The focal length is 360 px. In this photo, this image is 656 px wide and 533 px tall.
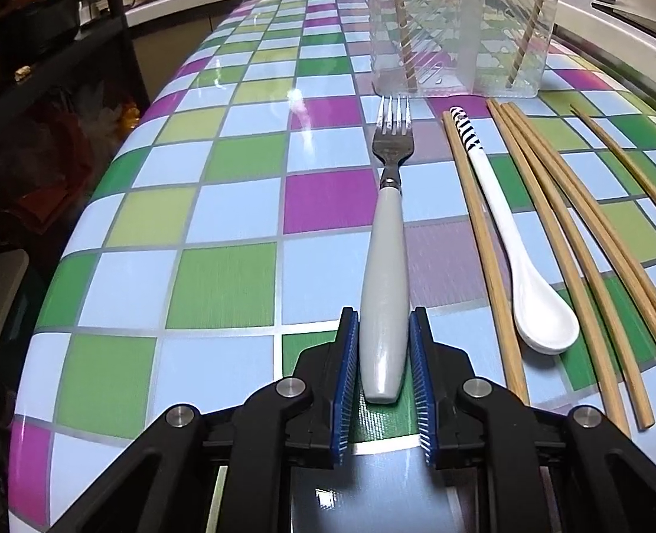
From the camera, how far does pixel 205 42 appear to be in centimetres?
40.5

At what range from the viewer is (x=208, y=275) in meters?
0.155

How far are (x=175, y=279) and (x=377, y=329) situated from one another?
9.4 cm

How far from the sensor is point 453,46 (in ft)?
0.704

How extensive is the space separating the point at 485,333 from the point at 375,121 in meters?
0.161

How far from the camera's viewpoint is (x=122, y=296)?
150 mm

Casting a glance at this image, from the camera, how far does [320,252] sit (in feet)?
0.519

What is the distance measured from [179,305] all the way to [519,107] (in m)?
0.262

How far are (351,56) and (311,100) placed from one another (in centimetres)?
10.1

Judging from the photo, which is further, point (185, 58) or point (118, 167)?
point (185, 58)

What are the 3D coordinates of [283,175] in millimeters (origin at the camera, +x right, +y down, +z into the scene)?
(-26, -50, 196)

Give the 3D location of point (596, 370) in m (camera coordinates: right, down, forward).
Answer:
(0.096, 0.042, 0.103)

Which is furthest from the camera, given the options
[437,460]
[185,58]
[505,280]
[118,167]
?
[185,58]

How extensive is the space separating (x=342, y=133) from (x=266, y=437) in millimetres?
193

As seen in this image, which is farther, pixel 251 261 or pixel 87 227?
pixel 87 227

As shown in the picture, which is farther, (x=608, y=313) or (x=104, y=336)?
(x=104, y=336)

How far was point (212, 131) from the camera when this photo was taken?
23.2cm

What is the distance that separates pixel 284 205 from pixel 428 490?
141 mm

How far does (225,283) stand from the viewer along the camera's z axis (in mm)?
152

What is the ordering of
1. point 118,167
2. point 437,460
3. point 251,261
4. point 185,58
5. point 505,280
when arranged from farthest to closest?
point 185,58 > point 118,167 > point 251,261 > point 505,280 > point 437,460

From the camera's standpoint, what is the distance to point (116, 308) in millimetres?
146

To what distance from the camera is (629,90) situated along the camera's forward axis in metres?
0.252

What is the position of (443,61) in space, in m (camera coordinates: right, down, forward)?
(0.081, -0.149, 0.224)
